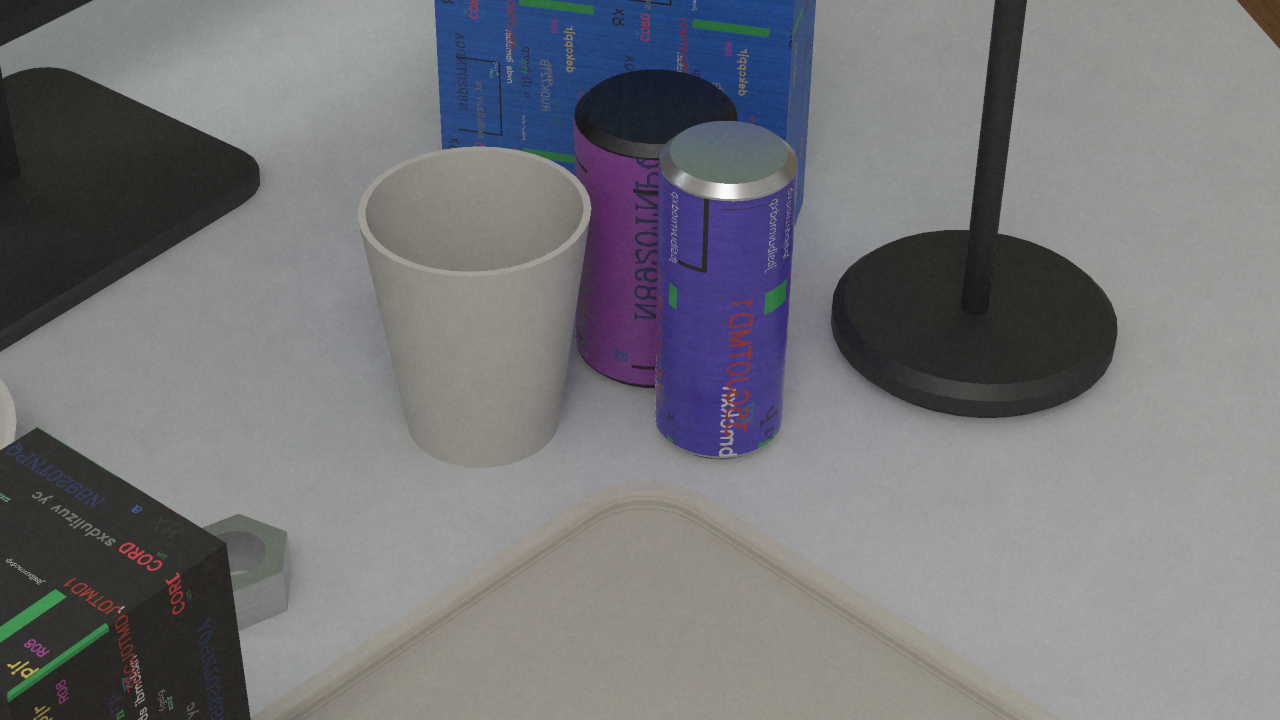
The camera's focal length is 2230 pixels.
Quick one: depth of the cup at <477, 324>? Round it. About 85 centimeters.
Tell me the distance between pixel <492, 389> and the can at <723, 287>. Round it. roughly 10 centimeters
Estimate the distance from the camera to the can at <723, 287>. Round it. It's about 85 centimeters away.
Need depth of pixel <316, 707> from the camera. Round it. Roughly 79 centimeters from the viewpoint.
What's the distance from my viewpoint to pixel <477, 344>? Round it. Roughly 86 centimeters.
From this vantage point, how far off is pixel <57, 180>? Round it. Looks like 105 centimeters.
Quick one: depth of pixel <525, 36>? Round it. 97 centimeters, roughly.
